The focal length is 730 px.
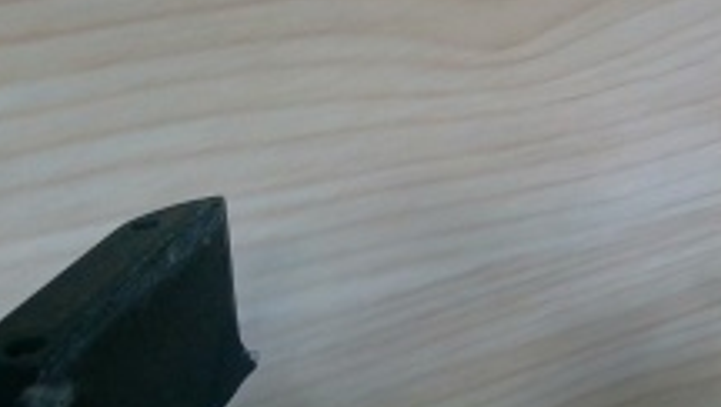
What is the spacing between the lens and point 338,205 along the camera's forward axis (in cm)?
13.5

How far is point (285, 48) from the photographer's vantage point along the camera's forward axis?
15.5cm

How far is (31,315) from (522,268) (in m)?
0.080

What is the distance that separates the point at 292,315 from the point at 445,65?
0.062m

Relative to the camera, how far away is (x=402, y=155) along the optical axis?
0.460 ft

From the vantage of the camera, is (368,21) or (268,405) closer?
(268,405)

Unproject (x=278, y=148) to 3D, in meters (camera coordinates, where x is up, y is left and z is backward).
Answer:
(0.010, 0.015, -0.142)

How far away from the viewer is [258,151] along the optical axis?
0.465ft

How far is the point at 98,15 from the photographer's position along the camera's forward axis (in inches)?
6.36

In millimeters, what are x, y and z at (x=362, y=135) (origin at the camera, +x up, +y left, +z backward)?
(13, -1, -143)

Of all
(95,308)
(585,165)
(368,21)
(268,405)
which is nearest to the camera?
(95,308)

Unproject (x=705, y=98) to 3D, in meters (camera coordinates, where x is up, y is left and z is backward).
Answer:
(0.023, -0.073, -0.145)

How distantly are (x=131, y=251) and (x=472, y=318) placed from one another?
60 millimetres

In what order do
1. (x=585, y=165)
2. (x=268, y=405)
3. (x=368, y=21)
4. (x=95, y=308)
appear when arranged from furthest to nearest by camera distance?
(x=368, y=21)
(x=585, y=165)
(x=268, y=405)
(x=95, y=308)

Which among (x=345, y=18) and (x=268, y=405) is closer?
(x=268, y=405)

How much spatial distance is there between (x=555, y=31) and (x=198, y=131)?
7.8cm

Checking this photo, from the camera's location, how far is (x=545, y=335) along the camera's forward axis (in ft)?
0.392

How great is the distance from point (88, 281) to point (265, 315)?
0.160ft

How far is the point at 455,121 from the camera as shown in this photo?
0.144m

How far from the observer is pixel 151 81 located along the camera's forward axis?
0.152 metres

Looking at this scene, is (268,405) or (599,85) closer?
(268,405)

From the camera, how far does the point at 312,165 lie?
0.140 meters

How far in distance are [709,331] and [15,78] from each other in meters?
0.139
